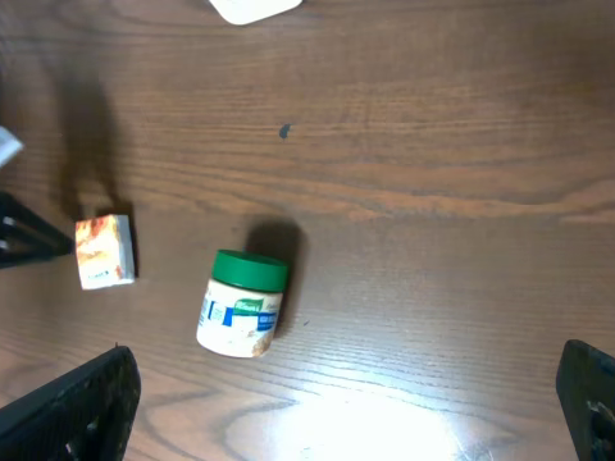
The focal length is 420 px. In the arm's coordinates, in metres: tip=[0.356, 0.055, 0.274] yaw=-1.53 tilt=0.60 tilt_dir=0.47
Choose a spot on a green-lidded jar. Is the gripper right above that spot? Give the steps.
Green-lidded jar: at (249, 275)
Going straight down, the gripper lands at: (430, 302)
Error right in the picture ≈ -0.145 m
Error up in the picture ≈ 0.023 m
Picture right, in the arm's axes = (cos(yaw), sin(yaw)) = (cos(-1.53), sin(-1.53)) = (0.041, -0.999)
Picture up, in the arm's axes = (-sin(yaw), cos(yaw)) = (0.999, 0.041)
Move = error right · picture right + error up · picture up = -0.145 · (0.041, -0.999) + 0.023 · (0.999, 0.041) = (0.017, 0.146) m
Goal = tip + move = (0.356, 0.055) + (0.017, 0.146) = (0.373, 0.201) m
Length of the move = √(0.017² + 0.146²) = 0.147 m
Lined up (within 0.02 m)? 0.147 ≥ 0.02, so no
